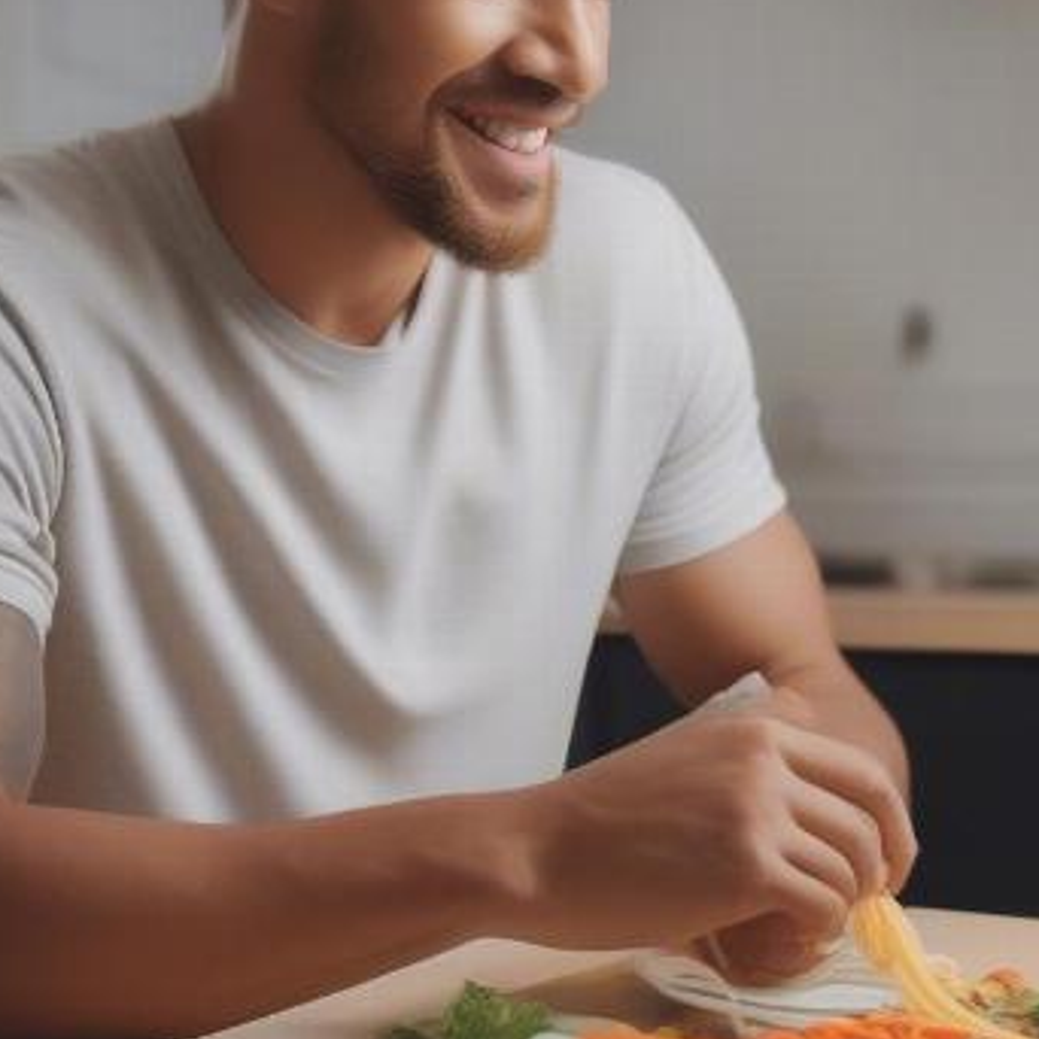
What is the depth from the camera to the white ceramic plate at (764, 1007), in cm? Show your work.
Edges: (656, 993), (888, 985)
Actual span across the line of sight: about 10.8 cm
Span in the image = sqrt((888 - 656)^2 + (993 - 985)^2) = 232 px
Focal length: about 2170 px
Distance from the camera = focal length * actual span / span in the image = 2170 * 10.8 / 232 = 101.0 cm
